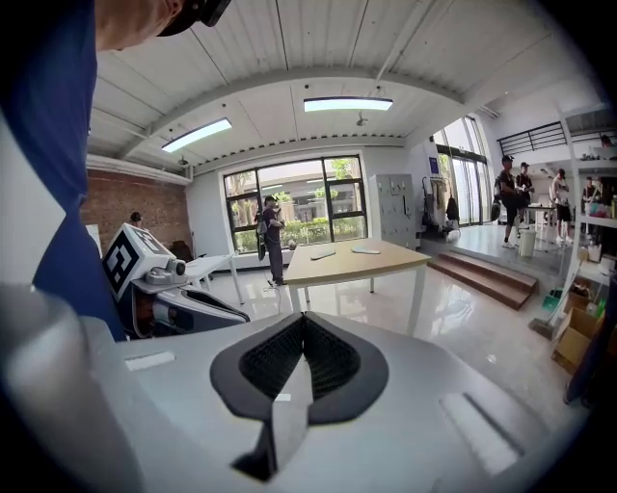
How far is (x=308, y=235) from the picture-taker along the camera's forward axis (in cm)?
366.0

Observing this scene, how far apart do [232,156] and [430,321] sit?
14.574 feet

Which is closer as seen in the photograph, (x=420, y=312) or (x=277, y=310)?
(x=420, y=312)

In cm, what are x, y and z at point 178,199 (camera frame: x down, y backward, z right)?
(-103.6, -288.0, -320.2)

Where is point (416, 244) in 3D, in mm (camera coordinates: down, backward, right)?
(77, -3162, 2785)

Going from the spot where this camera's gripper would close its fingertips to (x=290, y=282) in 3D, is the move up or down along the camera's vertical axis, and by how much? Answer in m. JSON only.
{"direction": "down", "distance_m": 0.195}

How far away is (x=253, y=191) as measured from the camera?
134.79 inches

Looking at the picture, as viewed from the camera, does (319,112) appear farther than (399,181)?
No

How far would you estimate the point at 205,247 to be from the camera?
3.360 m

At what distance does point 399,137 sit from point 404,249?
3.526m

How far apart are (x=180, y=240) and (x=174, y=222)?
1.494ft

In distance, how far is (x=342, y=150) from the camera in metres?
3.002

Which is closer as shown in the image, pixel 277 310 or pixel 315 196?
pixel 277 310

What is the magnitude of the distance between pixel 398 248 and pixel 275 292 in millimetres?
1899

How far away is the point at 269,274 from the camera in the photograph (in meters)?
3.042

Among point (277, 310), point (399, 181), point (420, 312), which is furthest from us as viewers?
point (399, 181)

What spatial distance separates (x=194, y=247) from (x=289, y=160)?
337.3 cm

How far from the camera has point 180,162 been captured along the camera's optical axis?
6.301 feet

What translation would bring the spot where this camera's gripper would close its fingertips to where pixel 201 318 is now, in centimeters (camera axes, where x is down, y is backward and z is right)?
(1.9, -0.2, -9.0)

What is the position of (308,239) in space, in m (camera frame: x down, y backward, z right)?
(-0.046, -3.676, 0.034)

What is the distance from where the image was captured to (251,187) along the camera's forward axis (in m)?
3.412

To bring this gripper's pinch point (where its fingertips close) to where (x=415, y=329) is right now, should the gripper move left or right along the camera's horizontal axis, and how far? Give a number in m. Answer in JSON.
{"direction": "right", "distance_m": 1.012}

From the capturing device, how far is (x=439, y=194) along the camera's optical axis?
8.801 feet

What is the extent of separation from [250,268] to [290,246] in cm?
115.6

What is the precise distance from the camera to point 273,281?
264.2cm

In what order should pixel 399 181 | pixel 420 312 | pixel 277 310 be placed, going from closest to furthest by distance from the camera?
1. pixel 420 312
2. pixel 277 310
3. pixel 399 181

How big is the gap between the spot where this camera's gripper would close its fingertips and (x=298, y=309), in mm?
888
